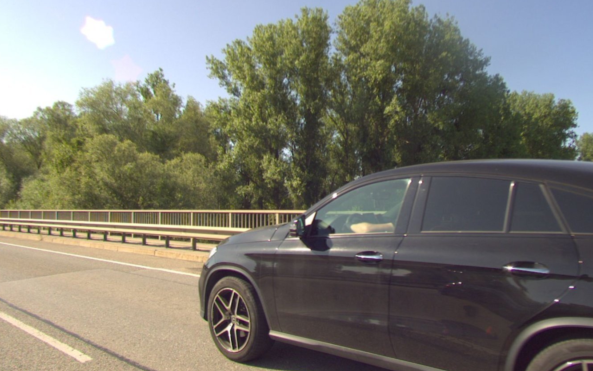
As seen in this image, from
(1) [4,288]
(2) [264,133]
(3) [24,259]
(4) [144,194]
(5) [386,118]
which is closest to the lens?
(1) [4,288]

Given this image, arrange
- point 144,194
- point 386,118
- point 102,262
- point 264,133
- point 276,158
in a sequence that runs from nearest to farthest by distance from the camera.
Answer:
point 102,262
point 144,194
point 386,118
point 264,133
point 276,158

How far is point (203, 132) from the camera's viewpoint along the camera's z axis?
154ft

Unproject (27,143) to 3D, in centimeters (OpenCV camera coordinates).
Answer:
(-3547, -530, 5962)

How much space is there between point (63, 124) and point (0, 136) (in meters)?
6.90

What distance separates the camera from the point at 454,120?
185 ft

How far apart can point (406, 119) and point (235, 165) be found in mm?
26100

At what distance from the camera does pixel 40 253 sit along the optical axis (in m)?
14.9

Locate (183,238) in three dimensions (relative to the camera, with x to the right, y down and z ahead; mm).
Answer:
(-2936, 1335, 11575)

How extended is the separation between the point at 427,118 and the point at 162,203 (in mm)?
42829

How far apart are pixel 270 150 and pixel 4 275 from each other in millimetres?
58884

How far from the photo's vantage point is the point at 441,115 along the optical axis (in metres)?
51.9

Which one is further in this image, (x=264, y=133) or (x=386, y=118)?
(x=264, y=133)

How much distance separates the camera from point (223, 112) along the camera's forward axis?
65.5 m

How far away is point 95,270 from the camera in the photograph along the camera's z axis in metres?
10.4

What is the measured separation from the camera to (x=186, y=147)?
46.6 m

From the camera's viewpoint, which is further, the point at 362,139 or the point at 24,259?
the point at 362,139

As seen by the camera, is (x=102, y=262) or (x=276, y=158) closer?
(x=102, y=262)

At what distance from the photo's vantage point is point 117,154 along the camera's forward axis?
26.8 meters

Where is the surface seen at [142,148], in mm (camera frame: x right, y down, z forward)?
(-15410, -3570, 45147)

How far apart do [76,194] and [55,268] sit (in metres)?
15.0

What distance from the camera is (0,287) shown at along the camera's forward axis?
8.66m

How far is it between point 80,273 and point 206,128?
36.9 metres
